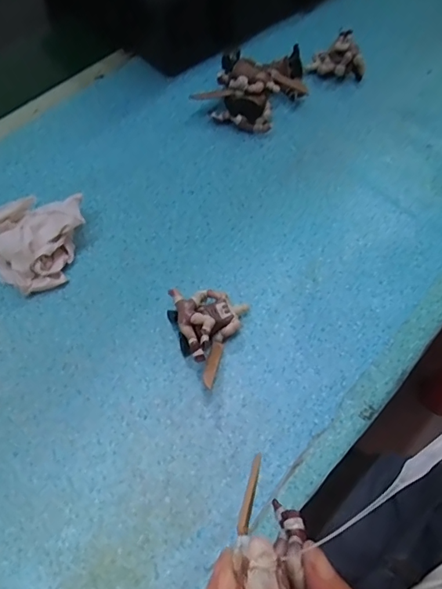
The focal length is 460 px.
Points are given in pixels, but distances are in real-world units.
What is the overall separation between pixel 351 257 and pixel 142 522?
25.4 cm

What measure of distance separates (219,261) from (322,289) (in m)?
0.09

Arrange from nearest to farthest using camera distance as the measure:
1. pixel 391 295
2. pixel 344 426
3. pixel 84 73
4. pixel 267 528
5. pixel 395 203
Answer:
pixel 267 528 < pixel 344 426 < pixel 391 295 < pixel 395 203 < pixel 84 73

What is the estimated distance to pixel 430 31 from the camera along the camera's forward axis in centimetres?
71.0

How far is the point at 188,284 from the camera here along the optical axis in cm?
37.8

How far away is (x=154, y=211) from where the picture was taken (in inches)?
16.31

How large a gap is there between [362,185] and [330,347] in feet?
0.54

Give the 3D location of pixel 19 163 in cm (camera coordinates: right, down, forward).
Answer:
(-18.8, -12.2, 42.9)

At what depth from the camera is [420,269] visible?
15.25 inches

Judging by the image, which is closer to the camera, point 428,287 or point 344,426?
point 344,426

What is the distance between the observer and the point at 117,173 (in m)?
0.43

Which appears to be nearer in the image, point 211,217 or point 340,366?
point 340,366

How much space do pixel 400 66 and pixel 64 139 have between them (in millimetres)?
696

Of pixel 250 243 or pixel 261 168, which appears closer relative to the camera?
pixel 250 243

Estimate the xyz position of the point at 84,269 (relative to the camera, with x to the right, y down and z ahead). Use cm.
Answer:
(-11.2, -2.0, 37.8)

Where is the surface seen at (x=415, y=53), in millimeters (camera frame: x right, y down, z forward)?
(337, -419, 798)

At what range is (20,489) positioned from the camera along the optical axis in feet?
0.98

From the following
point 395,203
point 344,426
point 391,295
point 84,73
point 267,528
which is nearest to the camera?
point 267,528

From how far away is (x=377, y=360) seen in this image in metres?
0.35

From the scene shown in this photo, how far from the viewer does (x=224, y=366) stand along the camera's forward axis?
34.7 cm

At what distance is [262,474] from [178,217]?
0.23 metres

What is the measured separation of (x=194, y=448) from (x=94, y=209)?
0.738 ft

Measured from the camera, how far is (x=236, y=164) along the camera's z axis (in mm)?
443
